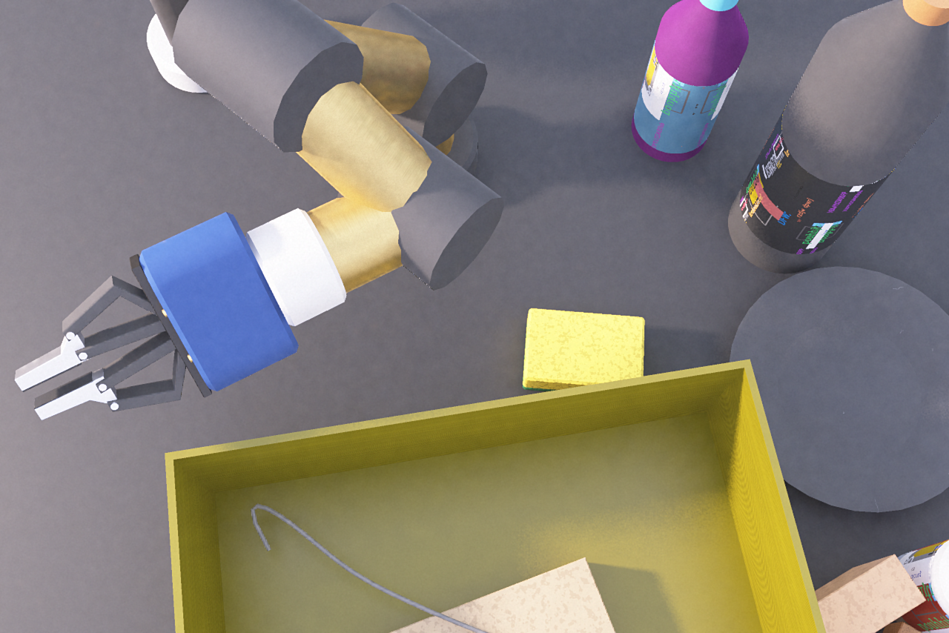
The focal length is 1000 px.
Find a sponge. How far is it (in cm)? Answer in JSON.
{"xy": [580, 349], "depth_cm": 78.4}
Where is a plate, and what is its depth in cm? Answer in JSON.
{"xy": [852, 386], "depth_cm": 80.2}
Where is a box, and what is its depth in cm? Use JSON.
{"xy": [867, 597], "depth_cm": 67.0}
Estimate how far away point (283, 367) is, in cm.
80.8
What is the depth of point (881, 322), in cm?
81.8
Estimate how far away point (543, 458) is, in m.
0.780
